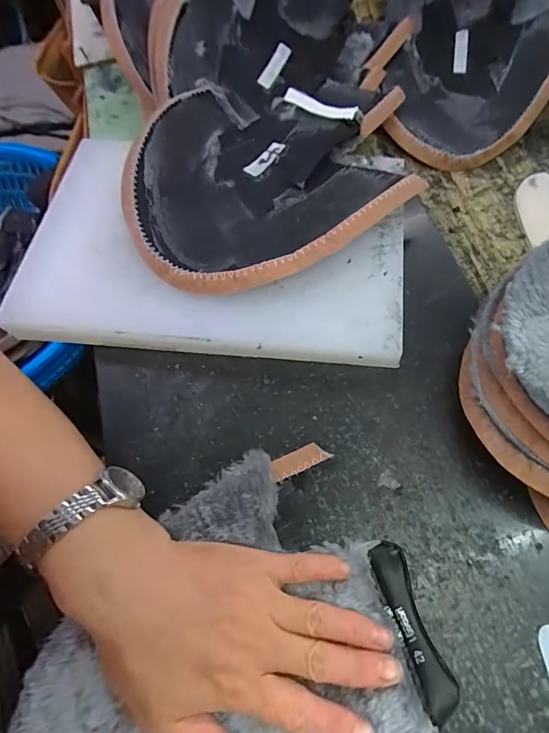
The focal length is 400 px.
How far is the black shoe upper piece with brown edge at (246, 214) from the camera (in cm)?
34.3
